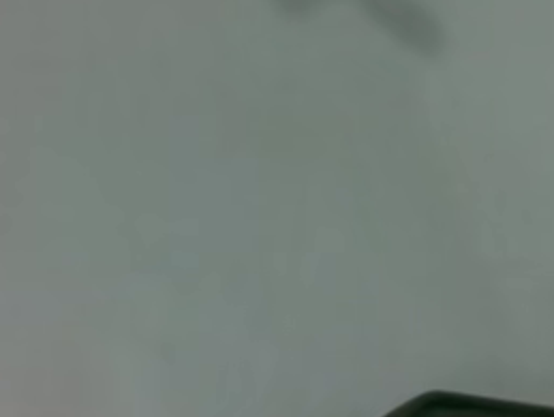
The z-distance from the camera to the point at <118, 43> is 0.25 m.
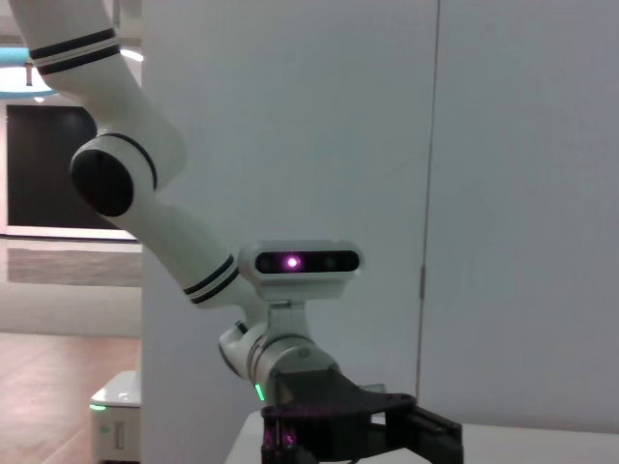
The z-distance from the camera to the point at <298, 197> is 0.78 m.
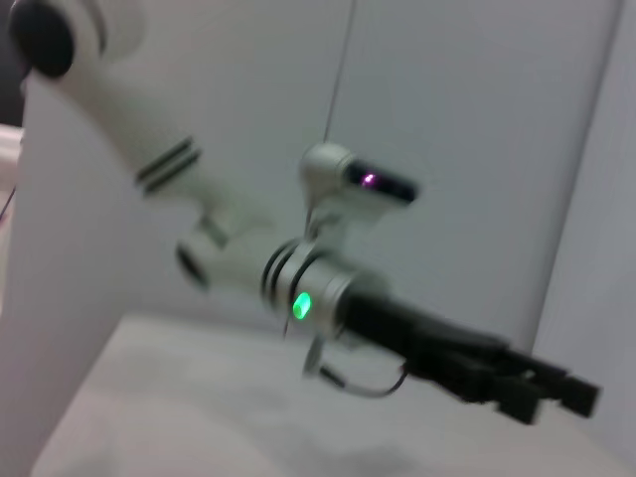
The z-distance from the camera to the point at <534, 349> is 0.93 m.
